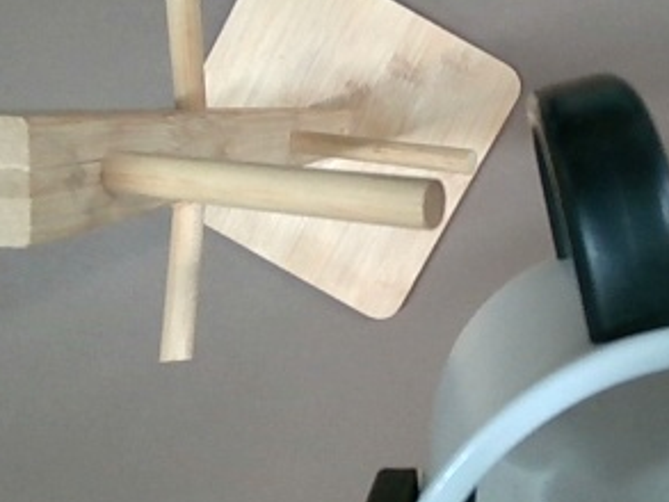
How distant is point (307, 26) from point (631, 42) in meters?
0.179

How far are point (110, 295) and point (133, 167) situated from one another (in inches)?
14.23

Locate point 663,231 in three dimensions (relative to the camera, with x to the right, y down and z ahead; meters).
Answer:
(0.043, -0.003, 0.112)

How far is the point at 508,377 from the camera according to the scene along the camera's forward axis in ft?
0.421

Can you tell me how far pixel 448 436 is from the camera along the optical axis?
0.443 feet

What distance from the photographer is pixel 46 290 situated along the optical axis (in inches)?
22.00

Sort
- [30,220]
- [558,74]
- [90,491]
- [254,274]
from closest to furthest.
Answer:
[30,220]
[558,74]
[254,274]
[90,491]

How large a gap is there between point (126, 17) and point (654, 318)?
0.461 metres

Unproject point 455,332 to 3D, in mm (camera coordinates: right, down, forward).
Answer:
(71, 47, 510)

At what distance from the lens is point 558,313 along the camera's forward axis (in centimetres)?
13.8

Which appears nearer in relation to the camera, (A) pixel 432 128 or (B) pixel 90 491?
(A) pixel 432 128

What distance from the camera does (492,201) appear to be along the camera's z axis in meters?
0.495

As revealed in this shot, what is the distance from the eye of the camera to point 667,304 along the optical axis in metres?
0.113

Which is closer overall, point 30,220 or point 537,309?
point 537,309

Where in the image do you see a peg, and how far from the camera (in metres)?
[277,185], 0.183 metres

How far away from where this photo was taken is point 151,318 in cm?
54.8

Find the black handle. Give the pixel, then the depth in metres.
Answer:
[617,208], 0.113 metres

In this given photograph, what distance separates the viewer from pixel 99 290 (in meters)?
0.552

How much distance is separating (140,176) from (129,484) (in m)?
0.407
